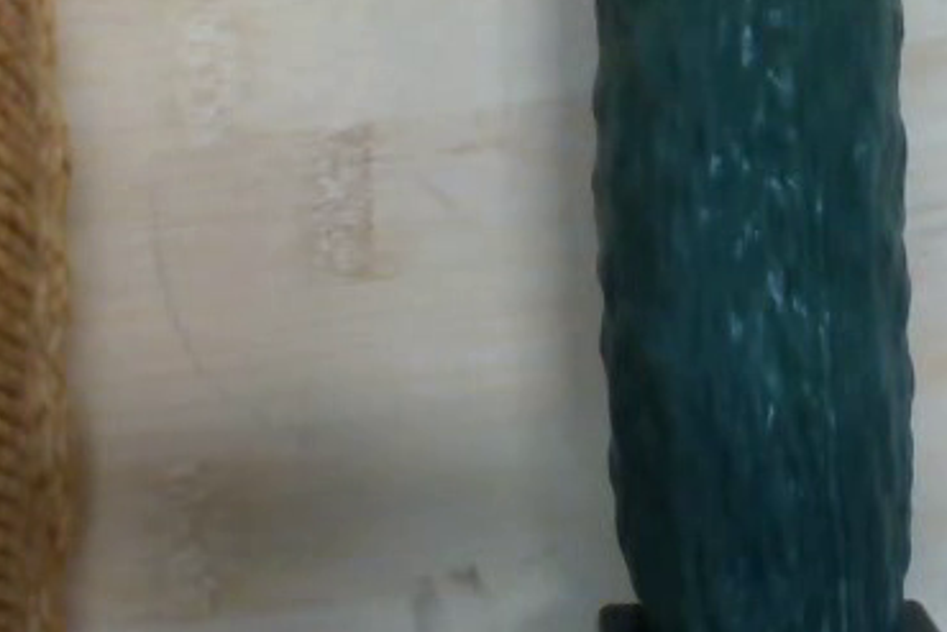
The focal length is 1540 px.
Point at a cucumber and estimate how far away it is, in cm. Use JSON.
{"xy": [748, 16], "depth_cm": 17.8}
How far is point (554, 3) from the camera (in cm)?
22.7
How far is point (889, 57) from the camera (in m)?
0.184
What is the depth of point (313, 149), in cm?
23.0
